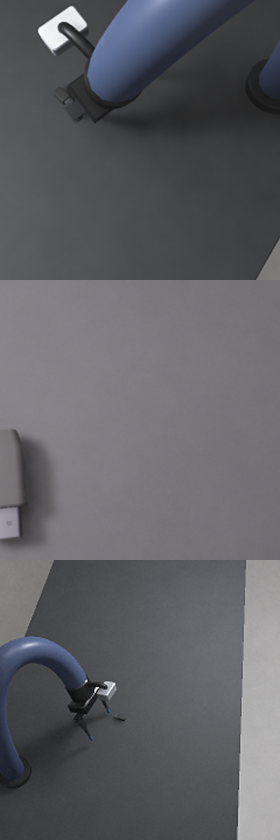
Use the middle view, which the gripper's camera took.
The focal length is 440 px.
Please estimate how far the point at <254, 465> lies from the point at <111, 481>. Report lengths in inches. Around 2.0 inches.
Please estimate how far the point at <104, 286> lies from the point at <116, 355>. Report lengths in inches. Around 1.1 inches.
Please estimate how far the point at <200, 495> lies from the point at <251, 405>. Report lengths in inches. Around 1.5 inches.
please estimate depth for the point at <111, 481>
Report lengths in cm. Roughly 14.9 centimetres.
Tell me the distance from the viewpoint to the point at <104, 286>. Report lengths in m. Looks like 0.166 metres.
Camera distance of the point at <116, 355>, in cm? Estimated at 16.0 centimetres.
